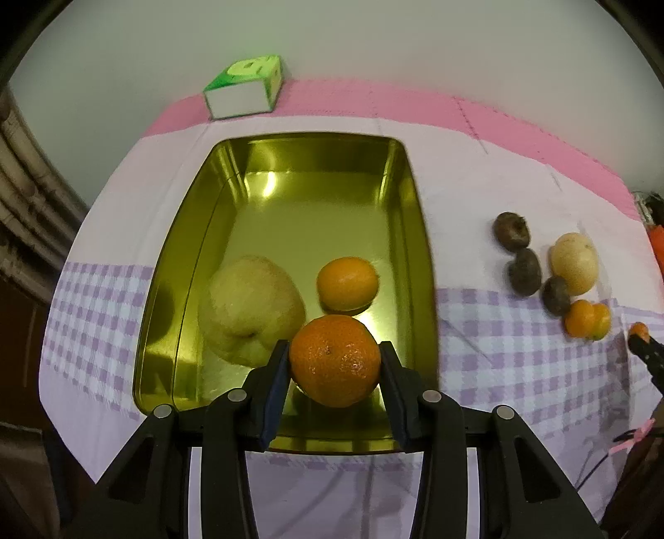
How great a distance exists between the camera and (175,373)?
15.2cm

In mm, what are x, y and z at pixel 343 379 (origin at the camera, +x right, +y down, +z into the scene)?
(4, 37, 91)

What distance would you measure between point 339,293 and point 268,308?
0.164ft

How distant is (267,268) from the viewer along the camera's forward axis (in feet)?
0.44

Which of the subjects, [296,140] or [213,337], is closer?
[213,337]

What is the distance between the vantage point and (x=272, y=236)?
0.660 ft

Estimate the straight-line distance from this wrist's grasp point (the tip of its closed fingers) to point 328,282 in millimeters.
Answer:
42

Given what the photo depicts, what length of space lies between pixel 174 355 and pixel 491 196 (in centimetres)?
33.2

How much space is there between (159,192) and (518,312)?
0.38 meters

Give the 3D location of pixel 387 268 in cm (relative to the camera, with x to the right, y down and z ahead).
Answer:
(4.1, -0.9, 19.1)

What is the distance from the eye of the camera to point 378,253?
196 millimetres

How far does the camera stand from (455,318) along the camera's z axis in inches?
6.82

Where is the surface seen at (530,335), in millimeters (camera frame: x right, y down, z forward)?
(168, 46, 166)

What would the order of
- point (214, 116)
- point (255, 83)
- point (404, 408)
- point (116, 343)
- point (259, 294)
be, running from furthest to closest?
point (214, 116)
point (255, 83)
point (116, 343)
point (259, 294)
point (404, 408)

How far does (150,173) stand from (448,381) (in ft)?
1.28

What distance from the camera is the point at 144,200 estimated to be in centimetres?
22.6

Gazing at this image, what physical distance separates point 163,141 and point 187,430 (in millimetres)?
398

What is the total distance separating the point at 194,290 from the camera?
0.590ft

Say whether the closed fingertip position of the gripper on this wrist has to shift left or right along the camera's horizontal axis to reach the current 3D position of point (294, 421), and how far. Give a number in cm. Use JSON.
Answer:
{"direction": "left", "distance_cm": 2.4}

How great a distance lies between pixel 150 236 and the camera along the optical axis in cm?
20.3

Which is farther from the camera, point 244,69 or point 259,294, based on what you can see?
point 244,69

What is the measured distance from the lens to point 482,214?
218 mm

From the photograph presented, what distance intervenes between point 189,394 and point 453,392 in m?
0.19

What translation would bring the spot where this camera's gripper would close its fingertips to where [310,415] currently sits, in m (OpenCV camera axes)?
(-0.014, 0.051, 0.016)

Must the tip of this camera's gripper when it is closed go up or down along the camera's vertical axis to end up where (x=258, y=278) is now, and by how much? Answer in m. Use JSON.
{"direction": "up", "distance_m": 0.036}

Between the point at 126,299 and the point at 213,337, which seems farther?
the point at 126,299

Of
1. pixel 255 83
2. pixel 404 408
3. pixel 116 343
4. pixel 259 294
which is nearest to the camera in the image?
pixel 404 408
